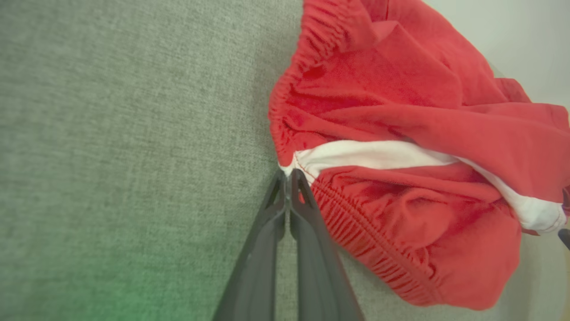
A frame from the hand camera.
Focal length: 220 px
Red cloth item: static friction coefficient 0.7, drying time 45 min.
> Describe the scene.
A crumpled red cloth item with a white stripe and gathered edges lies on a grey, fabric-like surface. Two dark gripper fingers reach in from the bottom and meet at the edge of the cloth.
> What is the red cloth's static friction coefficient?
0.7
> Give the 3D distance separating the garment located at (x=400, y=133) and point (x=69, y=292). In meters, please.
0.167
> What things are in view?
Red-and-white cloth item, grey surface, dark gripper fingers
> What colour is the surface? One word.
Grey
